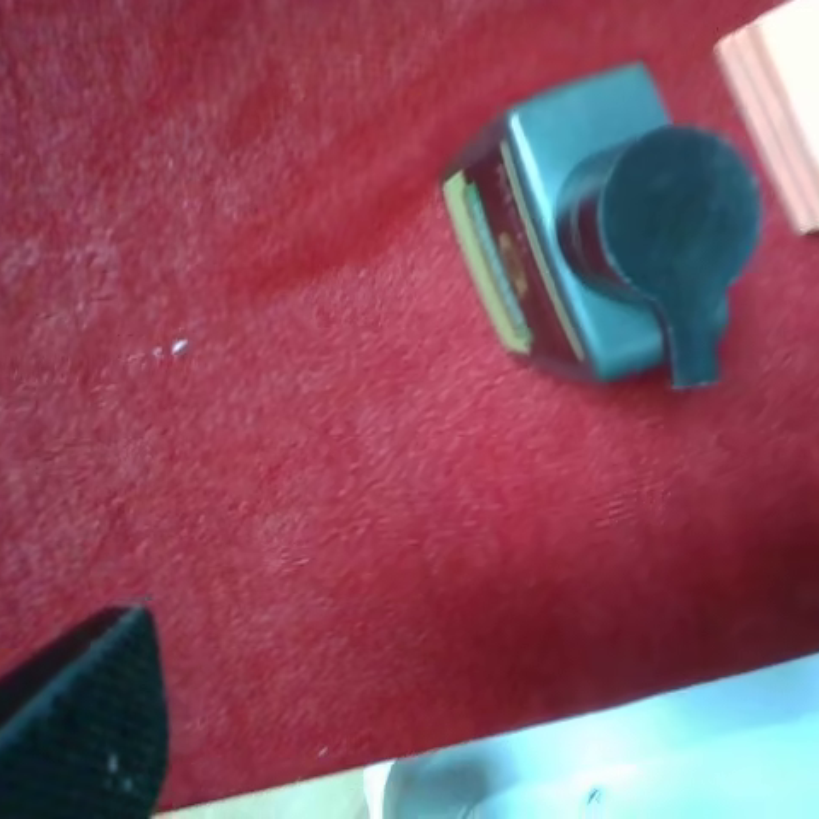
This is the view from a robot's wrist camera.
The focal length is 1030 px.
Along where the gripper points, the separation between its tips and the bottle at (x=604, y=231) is 0.080 meters.
